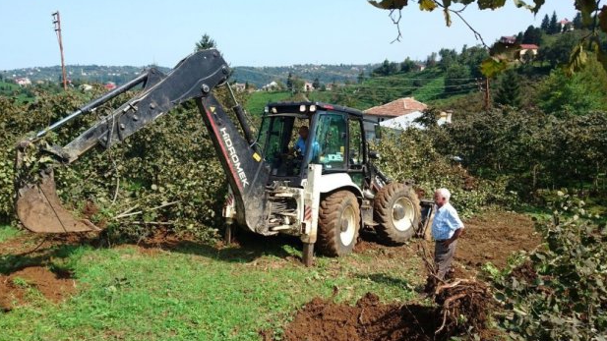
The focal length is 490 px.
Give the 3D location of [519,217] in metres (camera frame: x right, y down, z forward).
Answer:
(6.10, 1.33, 13.94)

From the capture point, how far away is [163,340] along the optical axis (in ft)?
16.6

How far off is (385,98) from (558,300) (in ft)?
246

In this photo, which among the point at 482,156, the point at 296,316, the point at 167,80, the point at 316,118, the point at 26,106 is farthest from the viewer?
the point at 482,156

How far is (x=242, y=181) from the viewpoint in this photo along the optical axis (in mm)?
7526

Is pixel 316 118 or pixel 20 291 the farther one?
pixel 316 118

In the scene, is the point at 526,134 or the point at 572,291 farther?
the point at 526,134

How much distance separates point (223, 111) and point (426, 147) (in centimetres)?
1041

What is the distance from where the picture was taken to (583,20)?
1.52 m

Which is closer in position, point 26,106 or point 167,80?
point 167,80

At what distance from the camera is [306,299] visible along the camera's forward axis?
649 centimetres

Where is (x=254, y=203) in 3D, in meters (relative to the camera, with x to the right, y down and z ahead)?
(-0.77, 0.53, 7.68)

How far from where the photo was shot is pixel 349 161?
9.23 metres

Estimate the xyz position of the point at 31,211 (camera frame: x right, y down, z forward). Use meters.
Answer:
(-3.16, 0.48, 5.66)

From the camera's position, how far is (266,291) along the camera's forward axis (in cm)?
667

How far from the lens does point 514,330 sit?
3525 mm

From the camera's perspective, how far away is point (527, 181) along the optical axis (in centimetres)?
1849

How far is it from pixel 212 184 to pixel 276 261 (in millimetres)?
2313

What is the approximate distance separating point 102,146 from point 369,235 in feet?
19.6

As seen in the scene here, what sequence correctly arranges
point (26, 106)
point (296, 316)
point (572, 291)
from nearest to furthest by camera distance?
point (572, 291)
point (296, 316)
point (26, 106)

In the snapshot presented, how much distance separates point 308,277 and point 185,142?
17.1 feet

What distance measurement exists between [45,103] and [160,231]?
533cm

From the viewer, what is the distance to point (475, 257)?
9432 mm
